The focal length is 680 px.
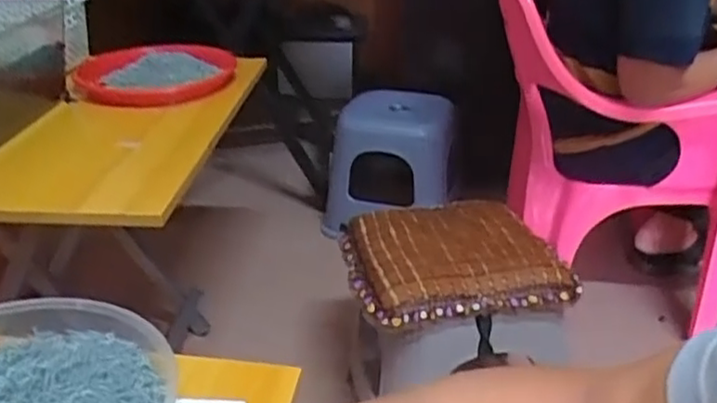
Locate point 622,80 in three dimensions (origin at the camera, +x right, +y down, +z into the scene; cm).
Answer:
(42.5, -19.5, 109.6)

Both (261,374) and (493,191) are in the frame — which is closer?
(261,374)

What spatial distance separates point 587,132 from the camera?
3.867ft

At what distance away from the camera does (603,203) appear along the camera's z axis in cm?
124.7

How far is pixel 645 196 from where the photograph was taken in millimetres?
1217

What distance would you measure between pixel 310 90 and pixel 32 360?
170.5 cm

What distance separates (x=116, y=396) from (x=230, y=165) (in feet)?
5.038

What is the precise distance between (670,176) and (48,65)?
1036 mm

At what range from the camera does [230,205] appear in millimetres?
1755

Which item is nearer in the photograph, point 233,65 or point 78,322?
point 78,322

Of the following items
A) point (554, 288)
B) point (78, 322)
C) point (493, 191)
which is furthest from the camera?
point (493, 191)

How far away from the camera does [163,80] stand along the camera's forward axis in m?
1.089

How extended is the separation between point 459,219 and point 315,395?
48.2 cm

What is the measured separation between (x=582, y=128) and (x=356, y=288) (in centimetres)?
50.0

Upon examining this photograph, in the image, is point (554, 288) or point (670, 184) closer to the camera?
point (554, 288)

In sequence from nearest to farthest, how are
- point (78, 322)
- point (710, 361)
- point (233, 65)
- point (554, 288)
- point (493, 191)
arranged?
1. point (710, 361)
2. point (78, 322)
3. point (554, 288)
4. point (233, 65)
5. point (493, 191)

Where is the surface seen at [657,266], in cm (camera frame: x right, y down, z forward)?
(66.3, 14.5, 151.3)

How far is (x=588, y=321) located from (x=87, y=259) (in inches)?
39.42

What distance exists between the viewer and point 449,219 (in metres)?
1.073

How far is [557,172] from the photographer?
1280 millimetres

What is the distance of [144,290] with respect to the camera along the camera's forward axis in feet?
4.388

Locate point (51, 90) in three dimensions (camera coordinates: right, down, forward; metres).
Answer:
(-0.483, -0.175, 1.071)

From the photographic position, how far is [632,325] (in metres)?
1.404
